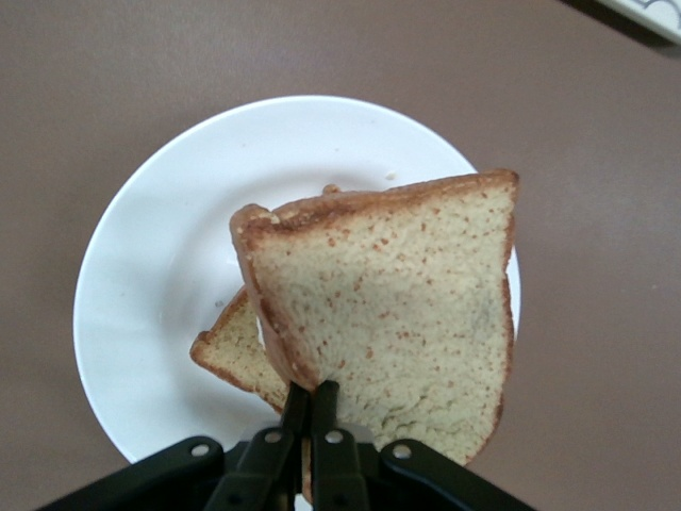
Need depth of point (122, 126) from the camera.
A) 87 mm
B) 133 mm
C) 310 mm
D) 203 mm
D

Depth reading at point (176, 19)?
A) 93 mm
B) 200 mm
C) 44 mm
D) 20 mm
B

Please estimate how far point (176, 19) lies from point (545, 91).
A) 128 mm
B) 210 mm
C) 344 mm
B

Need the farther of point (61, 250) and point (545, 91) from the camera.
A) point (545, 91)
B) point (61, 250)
A

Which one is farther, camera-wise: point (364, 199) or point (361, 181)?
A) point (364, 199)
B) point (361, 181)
B

